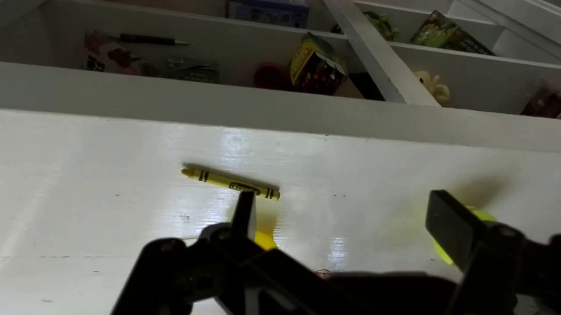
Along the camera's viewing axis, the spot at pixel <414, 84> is 16.4 inches out.
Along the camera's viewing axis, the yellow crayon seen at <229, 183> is 10.7 inches out.
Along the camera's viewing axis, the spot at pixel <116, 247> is 12.9 inches out.
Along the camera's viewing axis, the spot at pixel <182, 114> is 9.4 inches out.
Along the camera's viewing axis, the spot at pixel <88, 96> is 9.3 inches out.
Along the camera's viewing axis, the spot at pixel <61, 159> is 9.6 inches out.
